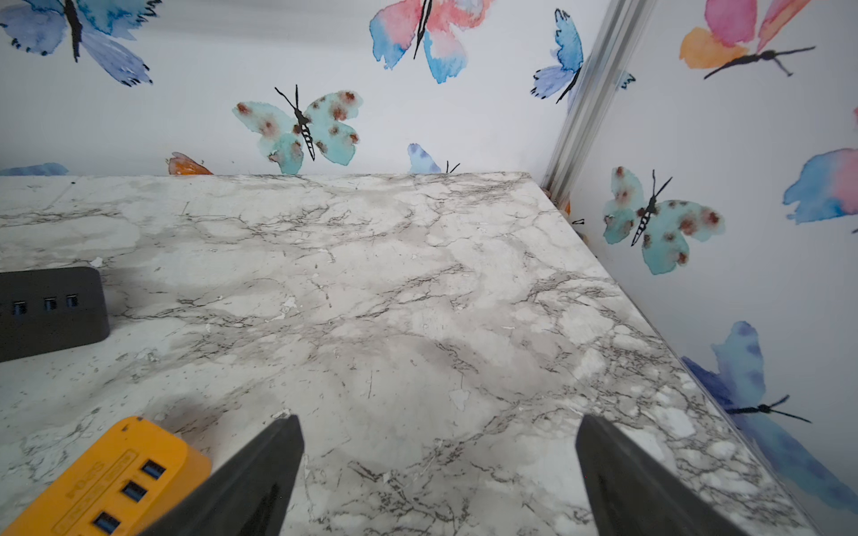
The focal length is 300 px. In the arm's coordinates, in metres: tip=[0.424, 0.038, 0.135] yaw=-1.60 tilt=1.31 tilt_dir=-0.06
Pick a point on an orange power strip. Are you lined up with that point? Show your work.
Orange power strip: at (141, 470)
Spot straight below the gripper: (406, 523)
Offset right in the picture ≈ -0.140 m
Offset up in the picture ≈ 0.011 m
Picture right, in the arm's axes = (cos(yaw), sin(yaw)) = (cos(-1.60), sin(-1.60)) = (-0.029, -1.000)
Picture up, in the arm's axes = (-sin(yaw), cos(yaw)) = (1.000, -0.029)
Move = offset right × picture right + offset up × picture up = -0.140 × (-0.029, -1.000) + 0.011 × (1.000, -0.029) = (0.015, 0.140) m
Goal = tip + move = (0.424, 0.038) + (0.015, 0.140) = (0.439, 0.178) m
Length of the move = √(0.015² + 0.140²) = 0.141 m
Lined up (within 0.02 m)? 0.141 ≥ 0.02, so no
